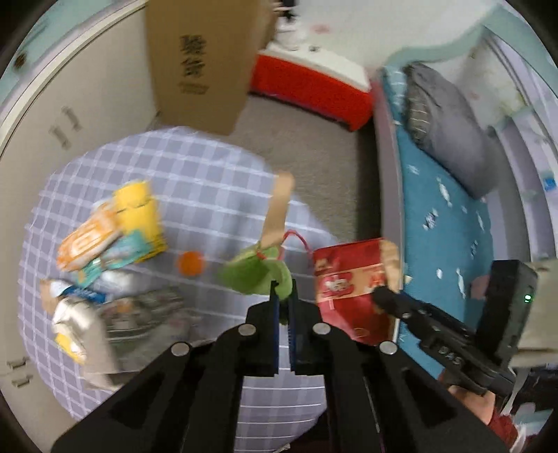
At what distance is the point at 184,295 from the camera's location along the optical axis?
239 mm

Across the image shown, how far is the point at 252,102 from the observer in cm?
119.4

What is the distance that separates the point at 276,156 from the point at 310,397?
44.09 inches

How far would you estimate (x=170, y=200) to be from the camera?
25.8 cm

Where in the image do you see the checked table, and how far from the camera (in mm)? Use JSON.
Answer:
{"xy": [209, 174], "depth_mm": 282}

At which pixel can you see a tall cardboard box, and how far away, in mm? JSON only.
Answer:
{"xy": [199, 63], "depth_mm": 622}

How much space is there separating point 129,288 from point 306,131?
130.4 cm

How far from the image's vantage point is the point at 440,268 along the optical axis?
76.3 centimetres

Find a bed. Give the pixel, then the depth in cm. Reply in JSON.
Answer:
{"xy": [453, 227], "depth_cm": 87.2}

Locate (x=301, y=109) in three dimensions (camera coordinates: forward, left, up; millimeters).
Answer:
(1287, -141, 843)

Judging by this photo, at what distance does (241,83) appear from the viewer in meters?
0.752

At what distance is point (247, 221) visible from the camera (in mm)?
282

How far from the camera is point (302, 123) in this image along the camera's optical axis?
1.258m

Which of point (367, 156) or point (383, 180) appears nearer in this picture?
point (383, 180)

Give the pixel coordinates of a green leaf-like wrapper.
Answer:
[251,272]

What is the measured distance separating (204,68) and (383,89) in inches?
42.21

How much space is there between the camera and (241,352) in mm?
68

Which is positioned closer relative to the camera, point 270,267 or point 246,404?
point 270,267

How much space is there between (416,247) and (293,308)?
83.6 centimetres

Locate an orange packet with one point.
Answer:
[87,237]

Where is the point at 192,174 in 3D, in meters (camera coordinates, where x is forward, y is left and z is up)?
(0.275, 0.124, 0.083)

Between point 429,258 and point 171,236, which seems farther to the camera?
point 429,258

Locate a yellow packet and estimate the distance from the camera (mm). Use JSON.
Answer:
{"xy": [140, 213], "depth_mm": 207}
